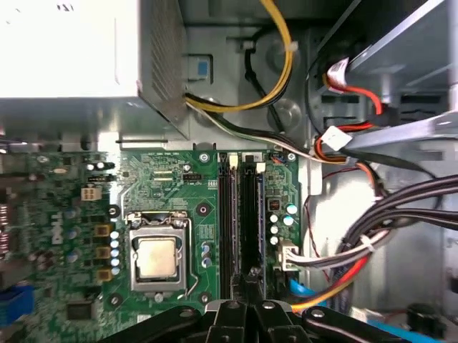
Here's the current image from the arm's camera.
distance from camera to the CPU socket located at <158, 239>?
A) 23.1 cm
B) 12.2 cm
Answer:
A) 23.1 cm
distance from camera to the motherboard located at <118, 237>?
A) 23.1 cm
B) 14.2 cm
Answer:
A) 23.1 cm
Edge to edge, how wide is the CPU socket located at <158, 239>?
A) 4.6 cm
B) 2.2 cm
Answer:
A) 4.6 cm
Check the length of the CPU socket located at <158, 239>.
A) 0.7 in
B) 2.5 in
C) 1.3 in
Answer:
B) 2.5 in
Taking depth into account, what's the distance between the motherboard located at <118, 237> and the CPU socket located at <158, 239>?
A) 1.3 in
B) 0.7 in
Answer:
A) 1.3 in
